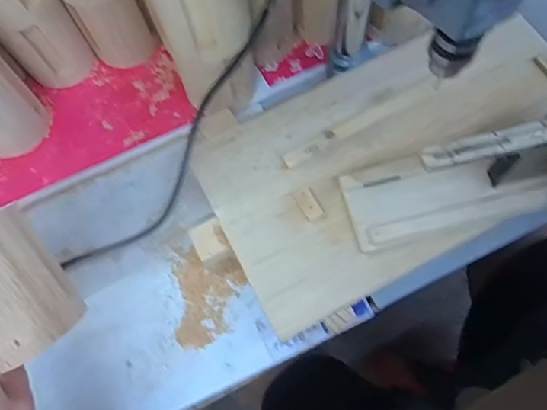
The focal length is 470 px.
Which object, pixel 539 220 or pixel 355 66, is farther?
pixel 355 66

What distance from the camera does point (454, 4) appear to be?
272mm

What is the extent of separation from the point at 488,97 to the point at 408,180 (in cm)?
12.7

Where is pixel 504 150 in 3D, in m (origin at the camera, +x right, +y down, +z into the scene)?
(0.177, -0.042, 0.363)

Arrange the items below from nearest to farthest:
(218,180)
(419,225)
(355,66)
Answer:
(419,225), (218,180), (355,66)

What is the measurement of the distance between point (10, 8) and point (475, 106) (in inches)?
17.71

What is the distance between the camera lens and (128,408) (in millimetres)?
428

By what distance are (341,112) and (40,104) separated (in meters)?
0.342

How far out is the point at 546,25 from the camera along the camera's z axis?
23.16 inches

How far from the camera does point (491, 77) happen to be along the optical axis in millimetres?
493

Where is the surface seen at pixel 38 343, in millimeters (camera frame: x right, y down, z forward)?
(-163, 96, 329)

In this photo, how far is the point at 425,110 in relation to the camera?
1.540 ft

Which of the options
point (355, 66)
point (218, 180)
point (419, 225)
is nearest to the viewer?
point (419, 225)

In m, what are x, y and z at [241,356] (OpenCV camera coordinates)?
(-0.029, 0.138, 0.432)

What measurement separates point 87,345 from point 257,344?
158 mm

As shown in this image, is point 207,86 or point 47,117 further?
point 47,117

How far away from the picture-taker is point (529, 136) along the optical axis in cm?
36.6

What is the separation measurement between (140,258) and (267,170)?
15.4cm

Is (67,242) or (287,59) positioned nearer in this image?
(67,242)

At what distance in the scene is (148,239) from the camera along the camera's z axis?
480mm

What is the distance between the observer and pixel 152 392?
1.406 feet

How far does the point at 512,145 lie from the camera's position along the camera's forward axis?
1.193ft

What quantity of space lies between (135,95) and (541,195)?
432 millimetres
